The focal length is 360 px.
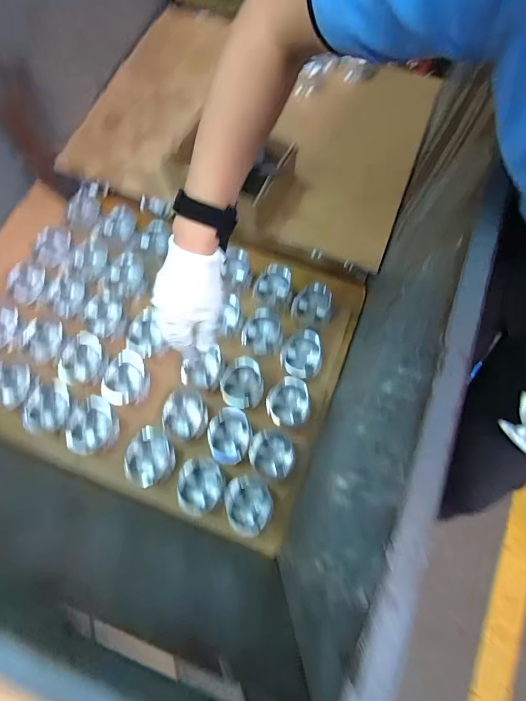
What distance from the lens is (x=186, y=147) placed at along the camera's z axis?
23.83 inches

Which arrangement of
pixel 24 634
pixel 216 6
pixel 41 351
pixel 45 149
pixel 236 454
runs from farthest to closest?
pixel 216 6
pixel 45 149
pixel 41 351
pixel 236 454
pixel 24 634

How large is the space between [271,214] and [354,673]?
655 mm

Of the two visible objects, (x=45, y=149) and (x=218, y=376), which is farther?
(x=45, y=149)

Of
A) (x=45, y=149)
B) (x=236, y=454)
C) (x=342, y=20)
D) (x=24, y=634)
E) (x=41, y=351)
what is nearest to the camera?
(x=24, y=634)

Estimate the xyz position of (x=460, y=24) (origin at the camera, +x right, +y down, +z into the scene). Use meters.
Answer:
(0.108, -0.179, 0.197)

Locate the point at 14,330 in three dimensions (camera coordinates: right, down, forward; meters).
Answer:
(-0.441, -0.036, 0.638)

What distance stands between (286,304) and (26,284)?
0.48 m

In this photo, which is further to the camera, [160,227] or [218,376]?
[160,227]

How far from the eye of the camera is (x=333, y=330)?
66.5cm

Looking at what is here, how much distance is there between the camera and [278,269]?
672 mm

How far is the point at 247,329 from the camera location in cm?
64.4

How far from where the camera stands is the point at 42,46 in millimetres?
683

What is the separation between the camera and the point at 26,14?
63.5cm

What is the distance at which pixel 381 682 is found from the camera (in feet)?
0.65

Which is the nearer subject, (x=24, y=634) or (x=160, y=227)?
(x=24, y=634)

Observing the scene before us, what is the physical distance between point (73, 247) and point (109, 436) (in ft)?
1.19

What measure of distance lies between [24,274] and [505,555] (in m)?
1.23

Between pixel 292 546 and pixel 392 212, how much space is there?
694 millimetres

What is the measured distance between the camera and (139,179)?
72.0 centimetres

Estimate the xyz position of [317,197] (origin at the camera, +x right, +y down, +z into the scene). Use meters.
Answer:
(0.108, -0.303, 0.711)

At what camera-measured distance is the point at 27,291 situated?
66.7cm

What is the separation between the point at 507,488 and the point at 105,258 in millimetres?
745
